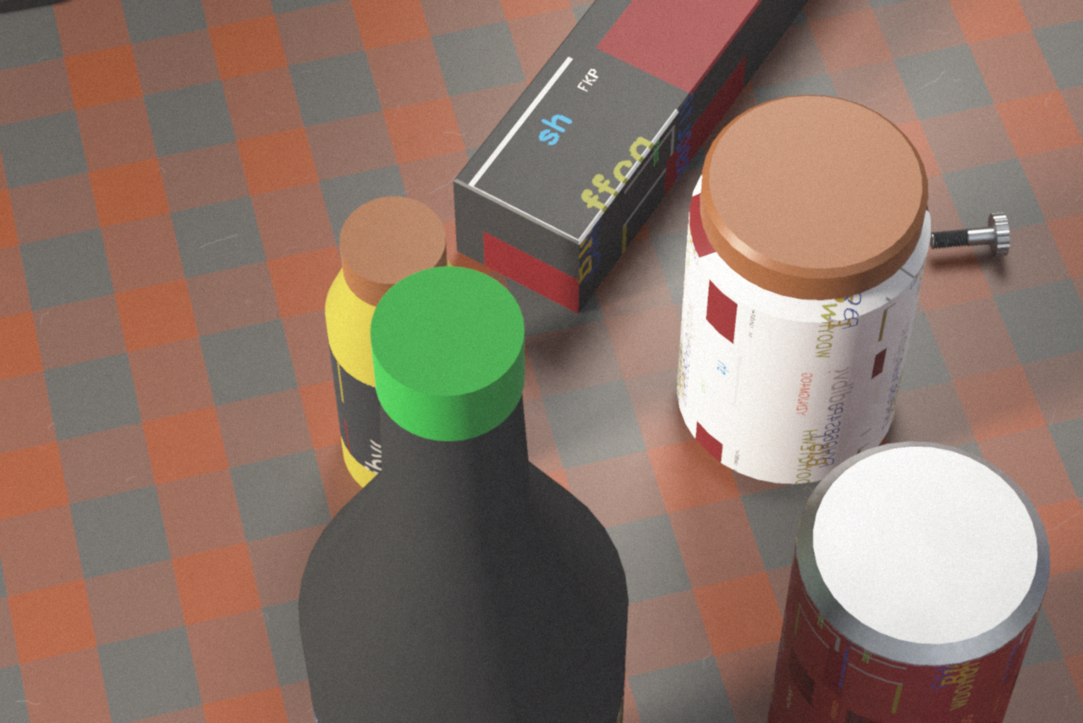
The distance from the camera to the jar @ (800, 286) is 76 centimetres.
Looking through the camera, the can @ (909, 591) is about 70 centimetres away.
The can @ (909, 591) lies at a distance from the jar @ (800, 286) of about 10 centimetres.
As the crow flies, the bolt @ (977, 236) to pixel (688, 1) is 12 centimetres.
Relative to the camera, pixel (688, 1) sits at a depth of 91 centimetres.
The distance from the camera to pixel (844, 722) minus the distance to pixel (612, 562) comes out to 11 centimetres.
